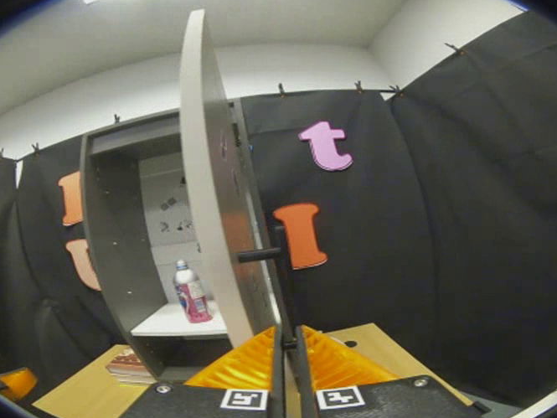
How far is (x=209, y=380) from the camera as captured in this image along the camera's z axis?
74 millimetres

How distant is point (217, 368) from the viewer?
0.276 ft

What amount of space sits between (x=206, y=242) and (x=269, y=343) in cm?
7.0

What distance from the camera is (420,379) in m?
0.057

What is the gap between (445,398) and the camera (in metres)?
0.041

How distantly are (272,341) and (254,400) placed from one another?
5.6 centimetres

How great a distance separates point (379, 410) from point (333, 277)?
2.939 ft

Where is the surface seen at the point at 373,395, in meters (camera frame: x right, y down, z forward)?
(0.031, 0.067, 0.054)

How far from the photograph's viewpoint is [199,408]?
51 mm

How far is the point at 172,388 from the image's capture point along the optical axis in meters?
0.060

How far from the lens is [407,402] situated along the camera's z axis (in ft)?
0.151

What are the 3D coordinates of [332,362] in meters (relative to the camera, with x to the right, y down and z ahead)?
(0.024, 0.074, 0.088)

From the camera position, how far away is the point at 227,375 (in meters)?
0.078

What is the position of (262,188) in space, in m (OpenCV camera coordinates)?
(-0.058, -0.087, 0.925)

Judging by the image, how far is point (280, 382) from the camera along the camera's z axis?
7.3 cm

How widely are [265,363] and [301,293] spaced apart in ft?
2.801
